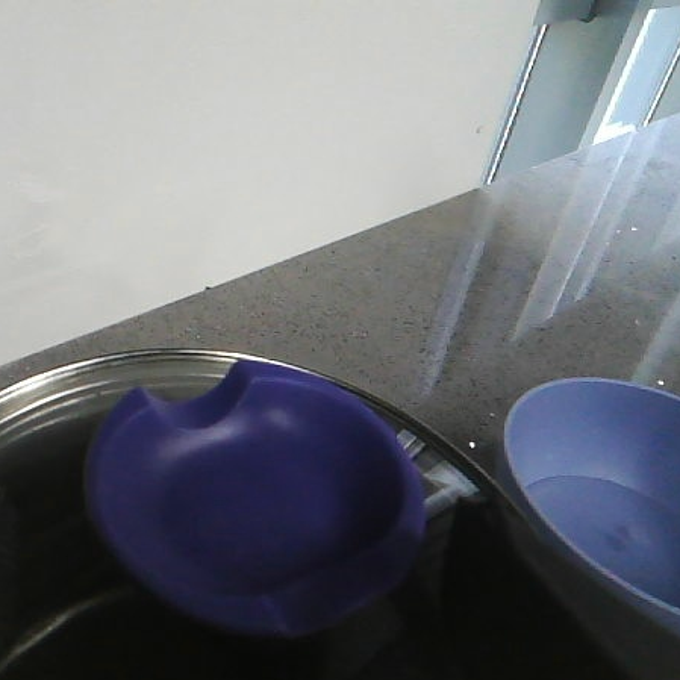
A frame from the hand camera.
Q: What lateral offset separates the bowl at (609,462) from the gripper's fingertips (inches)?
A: 7.8 in right
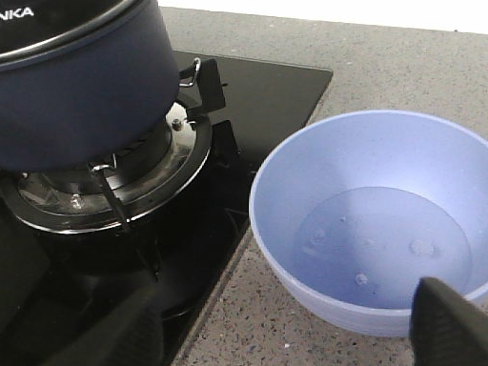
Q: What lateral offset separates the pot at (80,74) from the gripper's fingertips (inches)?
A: 4.6 in left
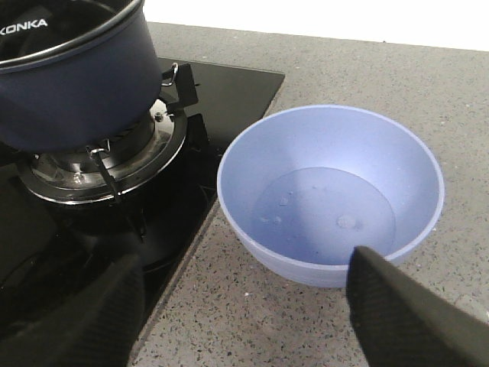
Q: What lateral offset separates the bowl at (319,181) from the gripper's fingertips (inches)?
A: 2.6 in right
